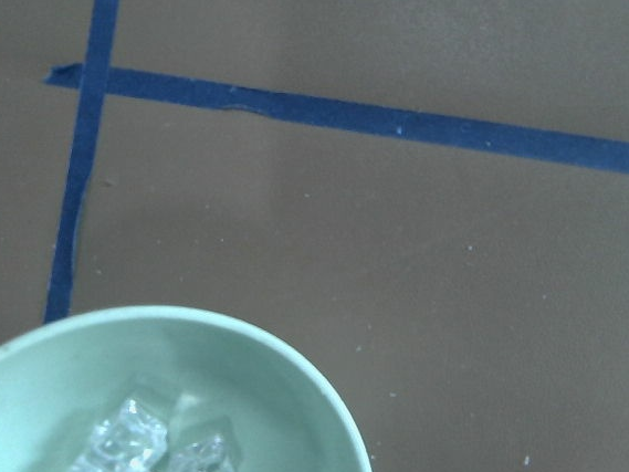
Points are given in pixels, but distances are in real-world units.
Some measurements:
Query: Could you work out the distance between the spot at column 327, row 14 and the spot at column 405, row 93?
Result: distance from the spot at column 327, row 14 to the spot at column 405, row 93 is roughly 1.5 inches
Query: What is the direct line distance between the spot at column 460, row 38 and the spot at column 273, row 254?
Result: Between the spot at column 460, row 38 and the spot at column 273, row 254, the distance is 3.8 inches.
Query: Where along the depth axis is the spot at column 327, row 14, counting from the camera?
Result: Relative to the camera, the spot at column 327, row 14 sits at a depth of 7.0 inches.
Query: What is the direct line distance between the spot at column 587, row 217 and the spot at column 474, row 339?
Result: The estimated distance from the spot at column 474, row 339 to the spot at column 587, row 217 is 2.2 inches.
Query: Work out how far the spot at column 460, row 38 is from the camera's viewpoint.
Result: The spot at column 460, row 38 is at a depth of 6.8 inches.
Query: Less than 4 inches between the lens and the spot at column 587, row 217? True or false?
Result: false
